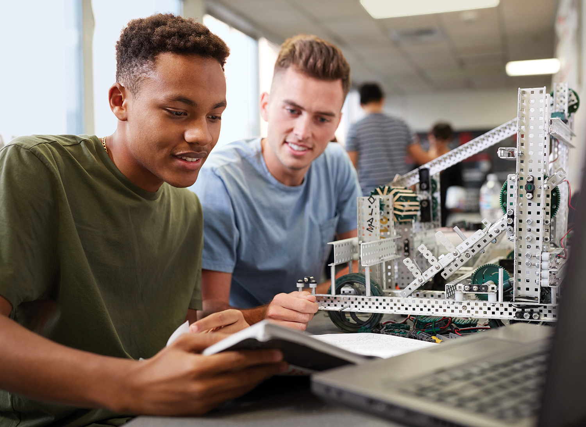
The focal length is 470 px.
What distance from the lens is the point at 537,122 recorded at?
1124mm

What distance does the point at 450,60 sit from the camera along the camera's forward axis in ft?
24.8

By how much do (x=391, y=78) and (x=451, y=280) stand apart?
799 cm

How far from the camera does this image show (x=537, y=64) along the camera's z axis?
25.6 feet

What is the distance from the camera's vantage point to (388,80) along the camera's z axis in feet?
30.1

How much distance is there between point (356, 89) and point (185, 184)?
9222 mm

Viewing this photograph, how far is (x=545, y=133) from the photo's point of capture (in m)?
1.11

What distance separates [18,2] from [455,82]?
8131 millimetres

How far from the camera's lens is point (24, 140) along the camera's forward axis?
969 mm

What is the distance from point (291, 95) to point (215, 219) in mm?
549

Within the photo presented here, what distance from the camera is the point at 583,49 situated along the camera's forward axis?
3639mm

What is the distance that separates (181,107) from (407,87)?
944 cm

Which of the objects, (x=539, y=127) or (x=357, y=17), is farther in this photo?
(x=357, y=17)

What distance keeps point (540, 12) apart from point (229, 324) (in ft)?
19.0

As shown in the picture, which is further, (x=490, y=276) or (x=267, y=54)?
(x=267, y=54)

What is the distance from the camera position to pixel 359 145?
4.86m

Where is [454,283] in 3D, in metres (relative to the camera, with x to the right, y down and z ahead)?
(0.41, 0.18, 1.21)

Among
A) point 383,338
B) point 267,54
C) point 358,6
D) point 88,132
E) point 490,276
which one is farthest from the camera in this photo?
point 267,54

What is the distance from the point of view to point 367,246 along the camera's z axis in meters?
1.22

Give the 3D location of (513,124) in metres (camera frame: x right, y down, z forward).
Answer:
(0.69, -0.28, 1.48)

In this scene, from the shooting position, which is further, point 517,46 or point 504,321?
point 517,46

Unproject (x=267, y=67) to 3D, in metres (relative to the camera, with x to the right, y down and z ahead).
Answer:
(-0.35, -2.01, 6.55)

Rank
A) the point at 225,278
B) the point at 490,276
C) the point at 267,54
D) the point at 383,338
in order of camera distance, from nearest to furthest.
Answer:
1. the point at 383,338
2. the point at 490,276
3. the point at 225,278
4. the point at 267,54
